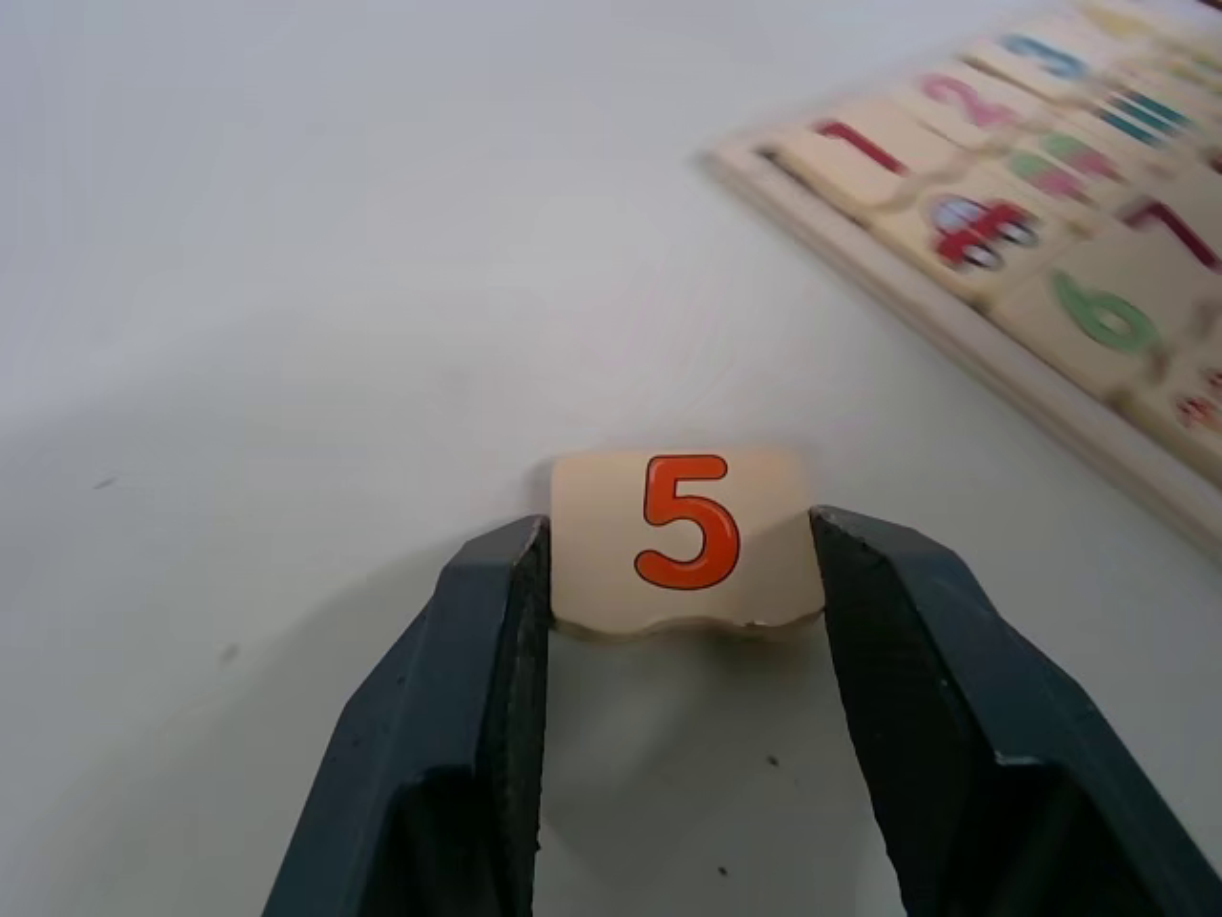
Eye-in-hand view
- If the puzzle board located at (x=1020, y=190) were dragged vertically to the bottom of the photo, would the bottom-left quarter contain it?
= no
- Turning the photo upside down by spinning it 180 degrees, on which side would the puzzle board located at (x=1020, y=190) appear, left or right?
= left
